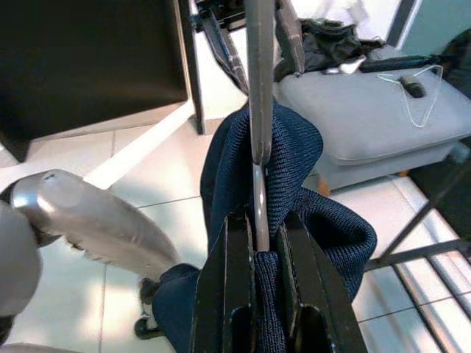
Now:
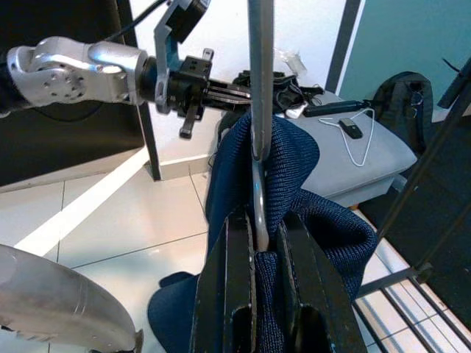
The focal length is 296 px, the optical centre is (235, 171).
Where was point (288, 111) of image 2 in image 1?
[342, 65]
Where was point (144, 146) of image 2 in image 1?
[189, 100]
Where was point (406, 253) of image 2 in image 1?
[457, 223]
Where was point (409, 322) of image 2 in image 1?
[453, 292]
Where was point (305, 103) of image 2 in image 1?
[363, 57]
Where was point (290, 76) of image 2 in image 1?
[349, 26]
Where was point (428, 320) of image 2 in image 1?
out of view
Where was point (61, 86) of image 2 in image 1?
moved
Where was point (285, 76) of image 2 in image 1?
[344, 25]
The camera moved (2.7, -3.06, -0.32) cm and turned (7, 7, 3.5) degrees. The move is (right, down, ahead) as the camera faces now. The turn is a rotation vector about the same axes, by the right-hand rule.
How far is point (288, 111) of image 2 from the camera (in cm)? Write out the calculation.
In image 1: (342, 65)
Lens distortion: small
Without the rotation = (342, 65) rotated by (-7, -7, -3.5) degrees = (295, 102)
Shift in y = 102 - 111 = -9 px, too small to triangulate
Depth ≈ 108.3 cm
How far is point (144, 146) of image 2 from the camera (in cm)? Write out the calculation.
In image 1: (189, 100)
Lens distortion: small
Without the rotation = (189, 100) rotated by (-7, -7, -3.5) degrees = (149, 140)
Shift in y = 140 - 146 = -6 px, too small to triangulate
Depth ≈ 144.2 cm
